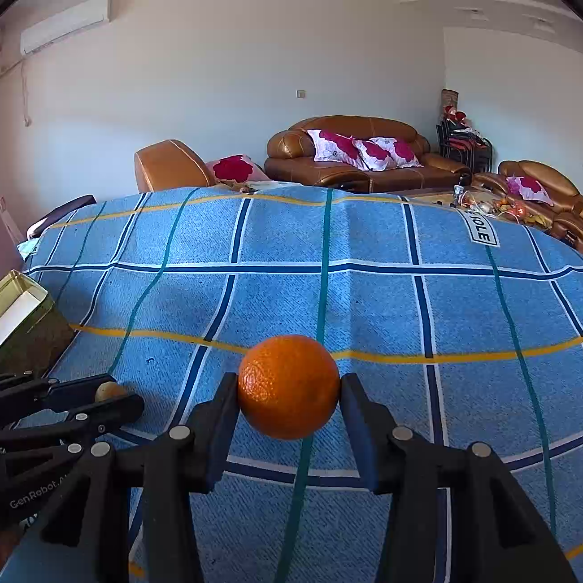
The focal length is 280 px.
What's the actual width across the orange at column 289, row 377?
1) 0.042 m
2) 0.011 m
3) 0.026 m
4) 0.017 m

1

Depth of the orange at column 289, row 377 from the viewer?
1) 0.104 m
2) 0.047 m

1

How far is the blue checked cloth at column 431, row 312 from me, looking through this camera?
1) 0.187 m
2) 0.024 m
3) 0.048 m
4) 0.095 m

1

